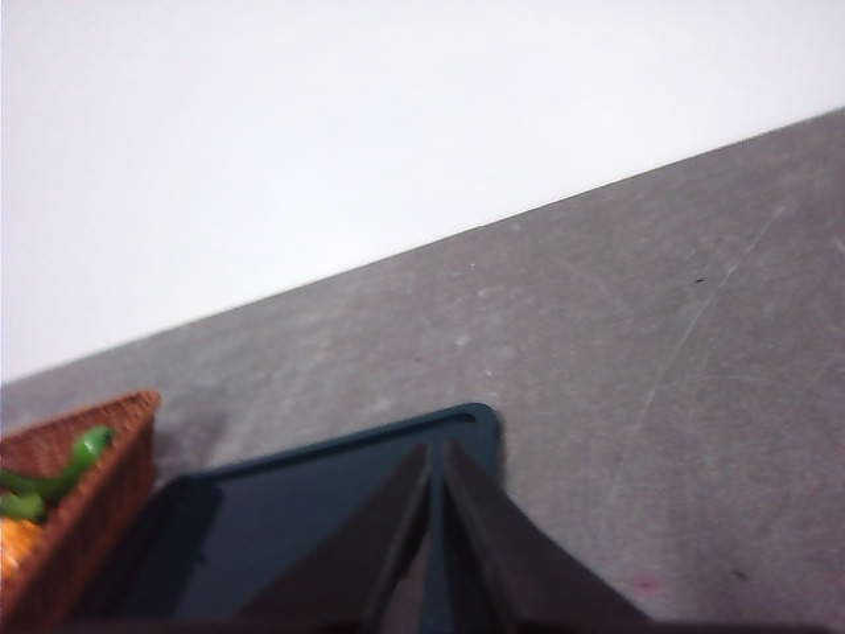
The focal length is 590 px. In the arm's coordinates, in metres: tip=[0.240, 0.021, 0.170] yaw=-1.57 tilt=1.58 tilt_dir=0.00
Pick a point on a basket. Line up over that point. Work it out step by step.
Basket: at (78, 502)
Going straight down, the gripper lands: below the image
Gap right in the image ≈ -0.267 m
Gap up in the image ≈ 0.197 m
Image right, in the arm's axes = (cos(yaw), sin(yaw)) = (cos(-1.57), sin(-1.57)) = (0.001, -1.000)
Image up, in the arm's axes = (-sin(yaw), cos(yaw)) = (1.000, 0.001)
Move = gap right × image right + gap up × image up = -0.267 × (0.001, -1.000) + 0.197 × (1.000, 0.001) = (0.197, 0.267) m
Goal = tip + move = (0.240, 0.021) + (0.197, 0.267) = (0.437, 0.288) m
Distance to move = √(0.197² + 0.267²) = 0.332 m
Lined up to begin with (within 0.02 m)? 0.332 ≥ 0.02, so no
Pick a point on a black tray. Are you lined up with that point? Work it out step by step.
Black tray: at (277, 522)
Going straight down, the gripper lands: below the image
Gap right in the image ≈ -0.161 m
Gap up in the image ≈ 0.195 m
Image right, in the arm's axes = (cos(yaw), sin(yaw)) = (cos(-1.57), sin(-1.57)) = (0.001, -1.000)
Image up, in the arm's axes = (-sin(yaw), cos(yaw)) = (1.000, 0.001)
Move = gap right × image right + gap up × image up = -0.161 × (0.001, -1.000) + 0.195 × (1.000, 0.001) = (0.195, 0.161) m
Goal = tip + move = (0.240, 0.021) + (0.195, 0.161) = (0.435, 0.182) m
Distance to move = √(0.195² + 0.161²) = 0.253 m
Lined up (within 0.02 m)? 0.253 ≥ 0.02, so no
